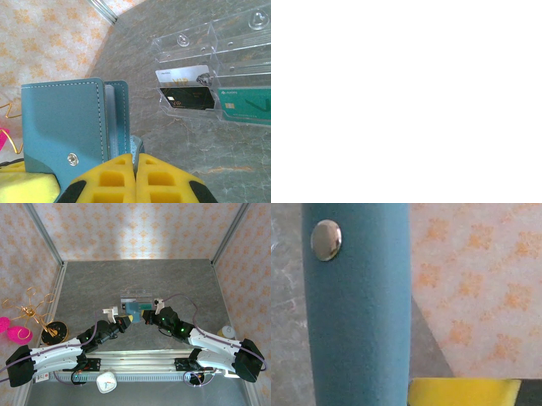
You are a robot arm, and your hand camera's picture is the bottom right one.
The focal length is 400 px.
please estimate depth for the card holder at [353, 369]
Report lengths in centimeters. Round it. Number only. 6
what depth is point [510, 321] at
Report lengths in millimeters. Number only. 745
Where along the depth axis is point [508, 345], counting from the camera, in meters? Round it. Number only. 0.74
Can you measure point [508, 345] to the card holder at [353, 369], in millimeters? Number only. 705
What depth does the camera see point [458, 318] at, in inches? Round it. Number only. 31
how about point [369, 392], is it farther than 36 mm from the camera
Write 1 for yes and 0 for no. 1
